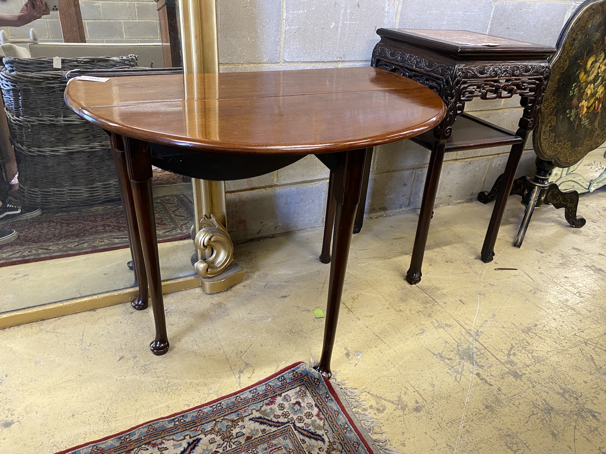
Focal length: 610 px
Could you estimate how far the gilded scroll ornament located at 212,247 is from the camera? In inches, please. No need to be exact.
87in
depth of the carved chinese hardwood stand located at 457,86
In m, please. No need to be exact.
1.98m
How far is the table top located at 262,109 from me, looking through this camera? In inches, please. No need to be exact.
64in
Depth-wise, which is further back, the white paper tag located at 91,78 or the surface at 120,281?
the surface at 120,281
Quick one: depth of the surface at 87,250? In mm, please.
2165mm
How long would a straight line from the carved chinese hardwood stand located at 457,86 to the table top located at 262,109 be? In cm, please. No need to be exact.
73cm
